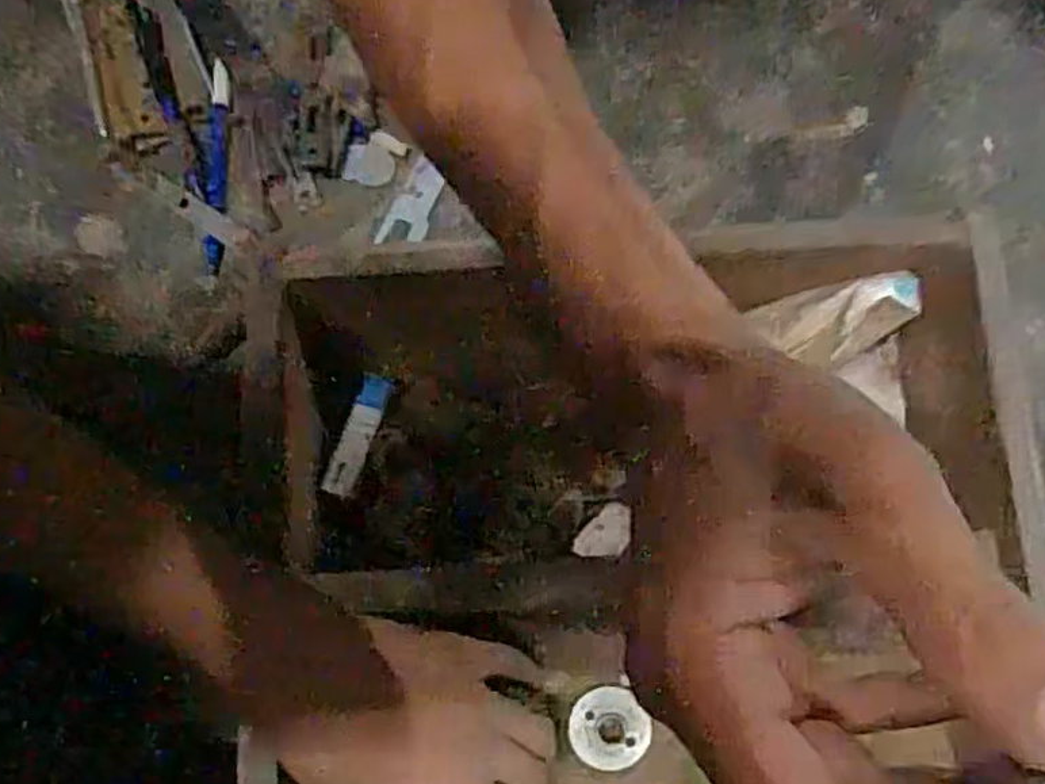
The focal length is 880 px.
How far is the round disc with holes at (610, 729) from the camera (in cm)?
46.1
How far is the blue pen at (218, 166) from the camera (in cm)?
55.0
